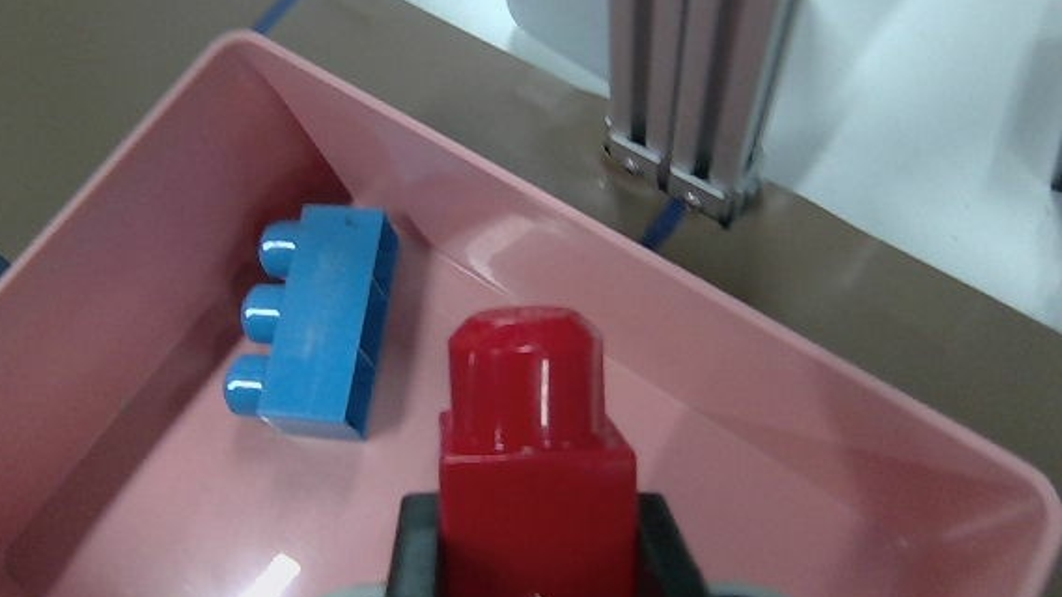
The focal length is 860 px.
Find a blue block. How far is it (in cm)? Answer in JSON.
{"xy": [312, 329], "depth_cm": 36.0}
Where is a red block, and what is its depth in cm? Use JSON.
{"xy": [538, 517], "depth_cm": 12.9}
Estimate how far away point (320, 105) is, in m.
0.350
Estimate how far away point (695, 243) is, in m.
0.383
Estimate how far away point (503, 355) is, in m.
0.135
